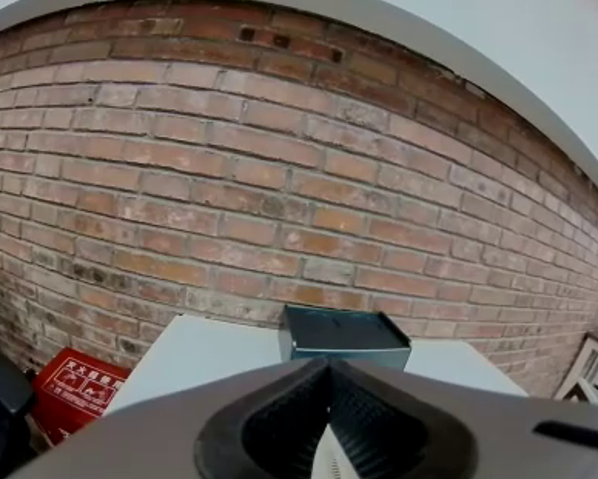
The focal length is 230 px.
[request] I'd like the distance from the camera to pixel (255, 219).
[reply] Estimated at 478 mm.
[request] Which of the two, pixel (324, 296) or pixel (305, 388), is further from the camera?
[reply] Pixel (324, 296).
[request] Camera distance of pixel (386, 119)?
[reply] 452 mm, roughly.
[request] depth from camera for pixel (484, 222)
[reply] Estimated at 511 mm.
[request] At what distance from the camera does pixel (529, 190) appear?
[reply] Pixel (529, 190) sits about 503 mm away.
